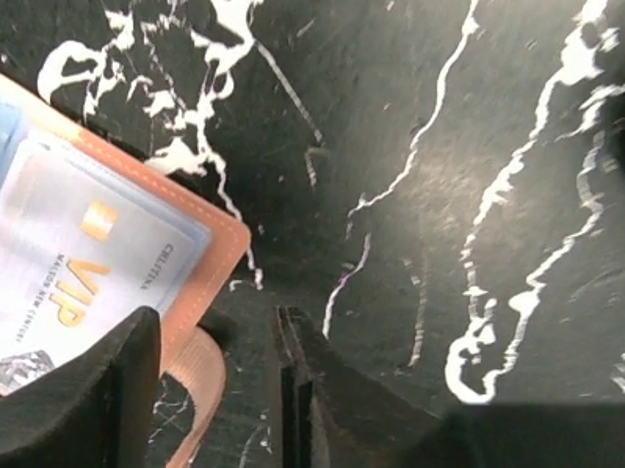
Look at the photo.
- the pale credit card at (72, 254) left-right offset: Left by 43 millimeters.
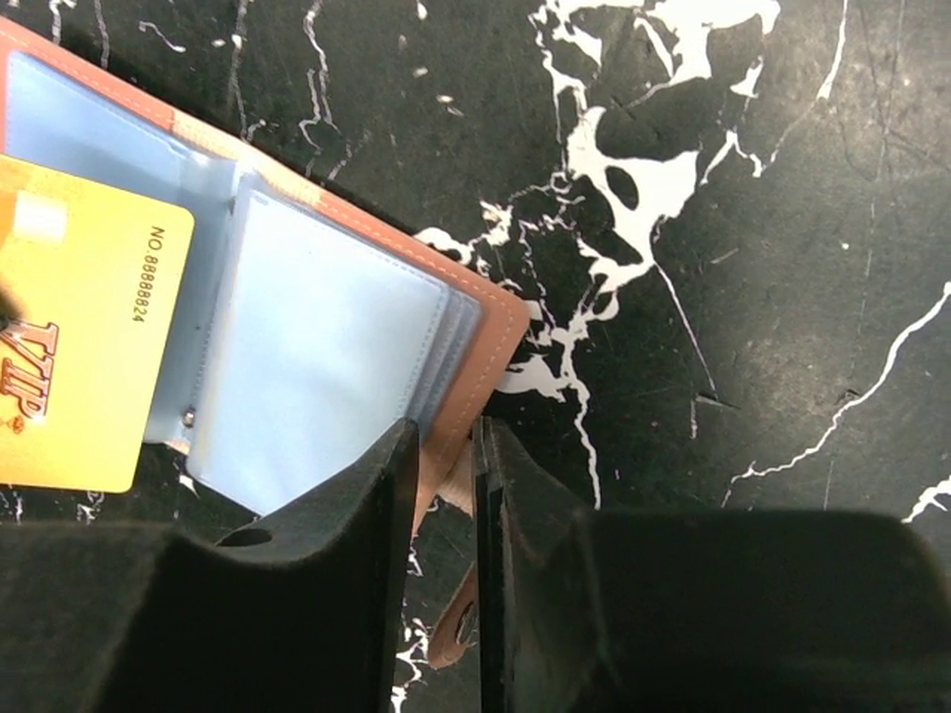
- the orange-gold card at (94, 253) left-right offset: Left by 74 millimeters.
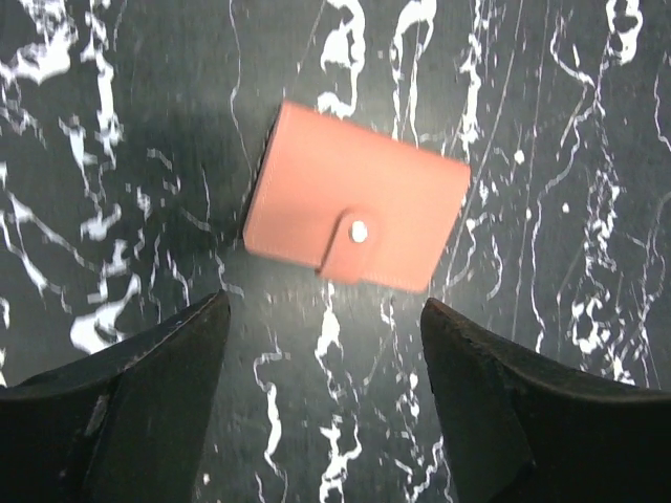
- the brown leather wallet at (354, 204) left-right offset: Right by 15 millimeters.
